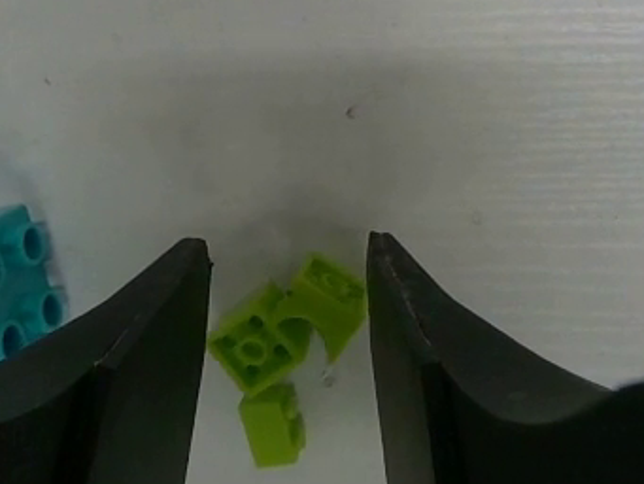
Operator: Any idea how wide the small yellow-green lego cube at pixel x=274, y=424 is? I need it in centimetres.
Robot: 1.3 centimetres
